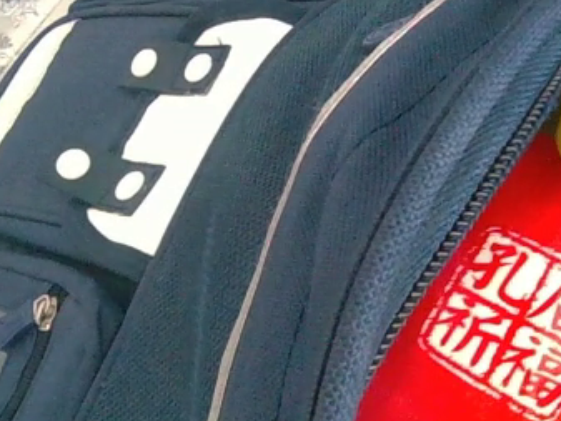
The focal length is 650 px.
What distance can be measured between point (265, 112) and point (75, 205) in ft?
0.355

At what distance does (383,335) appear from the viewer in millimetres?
84

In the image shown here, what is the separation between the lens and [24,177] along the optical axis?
0.957ft

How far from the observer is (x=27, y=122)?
31.0cm

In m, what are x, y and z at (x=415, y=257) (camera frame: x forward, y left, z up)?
(0.088, -0.018, -0.006)

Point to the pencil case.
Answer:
(510,323)

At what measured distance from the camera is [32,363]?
0.248 metres

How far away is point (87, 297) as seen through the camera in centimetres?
24.6

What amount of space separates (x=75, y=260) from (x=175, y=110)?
71mm

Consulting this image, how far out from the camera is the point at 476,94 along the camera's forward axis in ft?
0.293

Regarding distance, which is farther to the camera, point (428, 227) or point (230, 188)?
point (230, 188)

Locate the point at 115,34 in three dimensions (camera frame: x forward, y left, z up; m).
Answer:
(0.306, 0.076, 0.081)

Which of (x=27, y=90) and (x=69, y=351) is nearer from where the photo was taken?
(x=69, y=351)

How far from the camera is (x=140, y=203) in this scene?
0.813 ft

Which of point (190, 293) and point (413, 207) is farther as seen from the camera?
point (190, 293)

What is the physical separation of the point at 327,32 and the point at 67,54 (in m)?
0.166

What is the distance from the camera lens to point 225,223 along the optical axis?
0.622 ft
